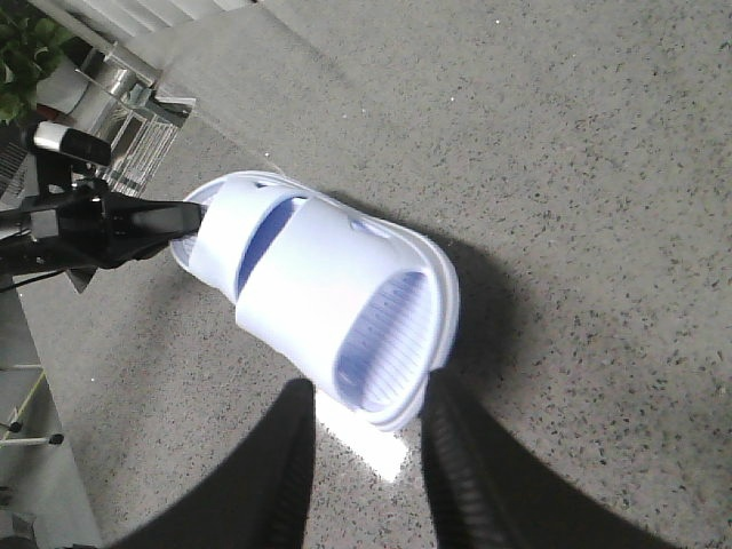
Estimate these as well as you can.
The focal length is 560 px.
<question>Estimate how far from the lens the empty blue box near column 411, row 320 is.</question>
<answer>No empty blue box visible.</answer>
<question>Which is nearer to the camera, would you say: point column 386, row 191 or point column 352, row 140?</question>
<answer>Point column 386, row 191.</answer>
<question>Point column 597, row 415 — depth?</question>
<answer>10 inches.</answer>
